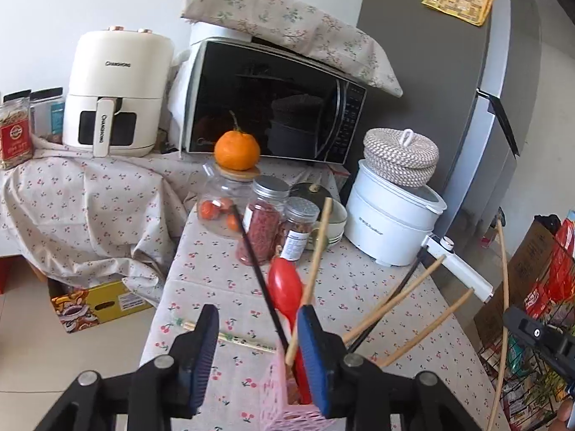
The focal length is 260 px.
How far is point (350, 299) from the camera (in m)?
0.432
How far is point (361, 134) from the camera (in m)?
0.752
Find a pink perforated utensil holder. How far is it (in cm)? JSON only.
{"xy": [290, 408], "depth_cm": 16.8}
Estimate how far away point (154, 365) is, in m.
0.072
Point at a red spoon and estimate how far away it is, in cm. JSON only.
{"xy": [284, 279], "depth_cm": 19.3}
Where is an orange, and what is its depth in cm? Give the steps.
Pixel: (236, 150)
Edges: (220, 136), (260, 154)
Apparent span = sqrt((260 - 220)**2 + (154 - 136)**2) = 44 px
Real span ~ 7.6 cm
Depth = focal length * real span / apparent span = 260 * 7.6 / 44 = 44.9 cm
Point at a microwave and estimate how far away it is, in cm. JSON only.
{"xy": [268, 105], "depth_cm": 50.8}
